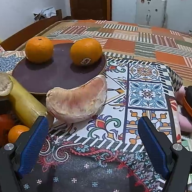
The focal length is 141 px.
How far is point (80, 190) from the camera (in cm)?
11.4
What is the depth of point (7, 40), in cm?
76.1
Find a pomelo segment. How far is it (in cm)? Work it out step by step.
Pixel: (78, 99)
Opposite edges: (74, 87), (84, 120)
Span in the image = √((84 − 74)² + (120 − 87)²) = 34 px
True span ≈ 4.6 cm
Depth = focal length × true span / span in the image = 141 × 4.6 / 34 = 19.1 cm
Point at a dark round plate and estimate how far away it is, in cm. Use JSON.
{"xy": [60, 72], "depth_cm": 27.4}
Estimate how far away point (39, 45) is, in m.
0.273
